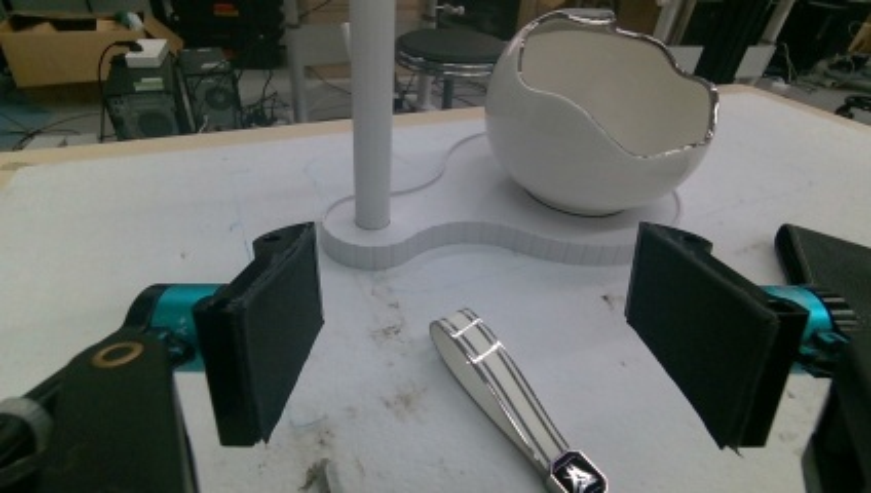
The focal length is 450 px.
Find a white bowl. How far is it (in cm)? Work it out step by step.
Pixel: (572, 150)
Opposite edges: (501, 55), (684, 177)
Apparent size = √((684 − 501)² + (177 − 55)²) = 220 px
True size ≈ 12.4 cm
Distance from the camera = focal length × true size / apparent size = 450 × 12.4 / 220 = 25.4 cm
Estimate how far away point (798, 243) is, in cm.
27.1
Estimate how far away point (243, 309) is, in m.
0.07
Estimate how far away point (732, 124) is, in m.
0.49
